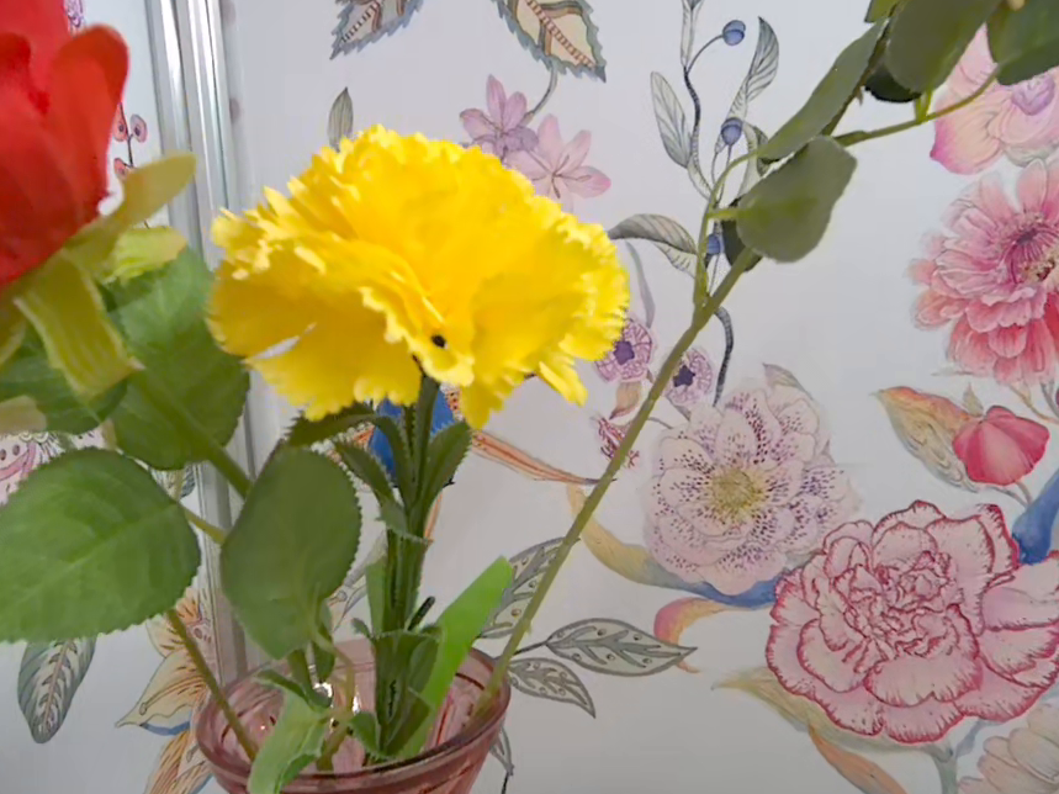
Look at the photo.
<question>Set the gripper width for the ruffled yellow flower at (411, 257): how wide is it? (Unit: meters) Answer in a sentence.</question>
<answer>The estimated width of the ruffled yellow flower at (411, 257) is 0.075 m.</answer>
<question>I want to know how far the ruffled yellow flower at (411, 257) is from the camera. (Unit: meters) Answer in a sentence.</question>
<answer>The distance from the camera to the ruffled yellow flower at (411, 257) is 0.143 m.</answer>
